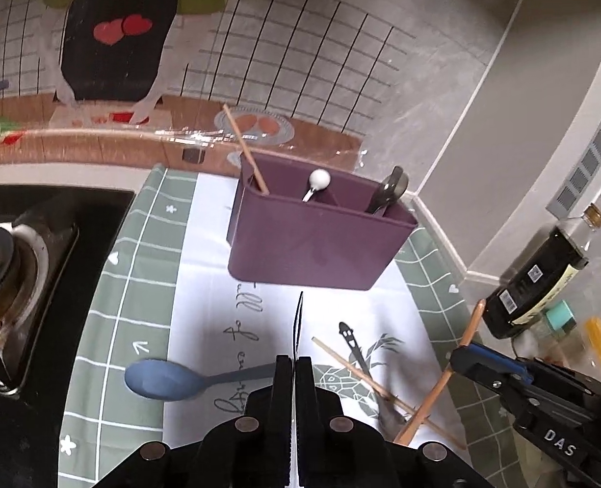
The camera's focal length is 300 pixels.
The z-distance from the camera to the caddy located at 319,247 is 30 centimetres.
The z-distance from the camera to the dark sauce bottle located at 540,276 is 33 centimetres.
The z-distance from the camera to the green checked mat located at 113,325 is 22 centimetres.
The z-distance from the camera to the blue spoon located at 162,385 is 20 centimetres.
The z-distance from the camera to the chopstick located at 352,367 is 27 centimetres.
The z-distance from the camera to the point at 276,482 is 6 centimetres.
